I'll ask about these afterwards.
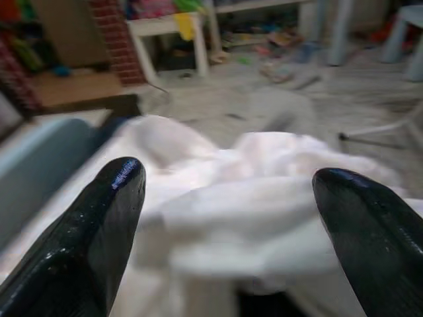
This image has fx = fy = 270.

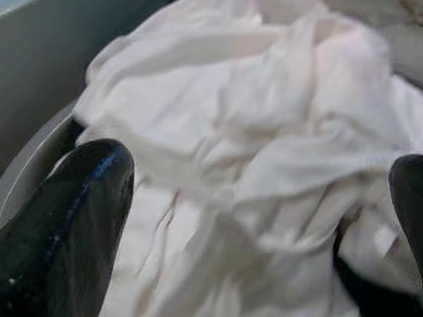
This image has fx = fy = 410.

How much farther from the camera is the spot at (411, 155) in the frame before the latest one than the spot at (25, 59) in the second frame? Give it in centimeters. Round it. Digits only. 66
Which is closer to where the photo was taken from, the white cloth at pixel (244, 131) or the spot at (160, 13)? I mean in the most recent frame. white cloth at pixel (244, 131)
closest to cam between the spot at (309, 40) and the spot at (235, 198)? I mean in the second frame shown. spot at (235, 198)
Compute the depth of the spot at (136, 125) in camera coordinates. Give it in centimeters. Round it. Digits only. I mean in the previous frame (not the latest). 24
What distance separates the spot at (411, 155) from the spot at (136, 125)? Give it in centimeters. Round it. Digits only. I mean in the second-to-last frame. 106
